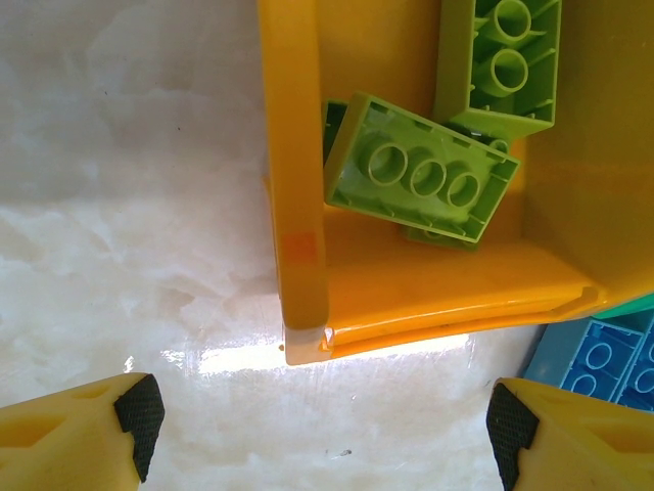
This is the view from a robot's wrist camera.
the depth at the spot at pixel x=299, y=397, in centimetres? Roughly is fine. I'd say 18 centimetres.
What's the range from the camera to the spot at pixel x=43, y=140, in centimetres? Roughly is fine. I'd say 13 centimetres.
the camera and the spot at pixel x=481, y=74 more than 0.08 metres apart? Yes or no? yes
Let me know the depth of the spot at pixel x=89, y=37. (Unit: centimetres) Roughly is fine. Approximately 13 centimetres.
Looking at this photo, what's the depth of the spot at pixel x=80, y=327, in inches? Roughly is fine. The spot at pixel x=80, y=327 sits about 6 inches away.
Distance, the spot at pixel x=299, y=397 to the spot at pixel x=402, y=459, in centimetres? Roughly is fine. I'd say 7 centimetres.
